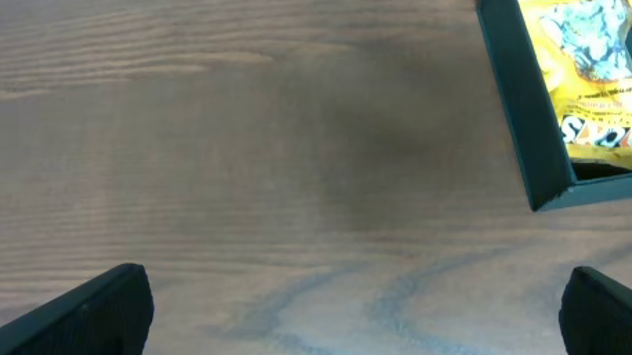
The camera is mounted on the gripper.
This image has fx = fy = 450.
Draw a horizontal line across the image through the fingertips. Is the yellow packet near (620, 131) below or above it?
above
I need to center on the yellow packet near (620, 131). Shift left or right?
right
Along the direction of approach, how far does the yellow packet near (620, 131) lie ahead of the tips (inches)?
8.0in
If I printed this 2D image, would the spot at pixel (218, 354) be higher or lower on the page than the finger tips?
lower
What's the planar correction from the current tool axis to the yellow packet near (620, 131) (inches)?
right by 7.2in and down by 2.4in
